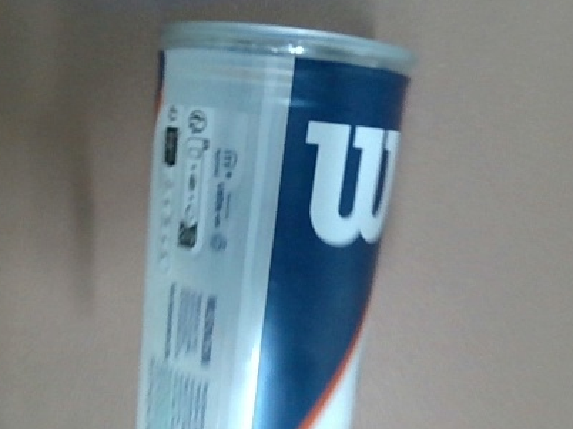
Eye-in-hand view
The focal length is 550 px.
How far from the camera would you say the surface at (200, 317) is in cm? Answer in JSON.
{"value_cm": 15.2}
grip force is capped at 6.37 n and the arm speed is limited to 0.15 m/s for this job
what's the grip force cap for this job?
the grip force is capped at 6.37 n.
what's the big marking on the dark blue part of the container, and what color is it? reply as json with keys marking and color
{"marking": "letter w", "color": "white"}
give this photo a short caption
wilson tube on a plain surface
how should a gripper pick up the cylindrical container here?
grip it gently around its sides, since the clear wall could dent if squeezed too hard.
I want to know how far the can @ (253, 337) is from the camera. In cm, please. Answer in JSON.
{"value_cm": 15.0}
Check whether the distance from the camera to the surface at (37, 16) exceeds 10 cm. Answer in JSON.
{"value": true}
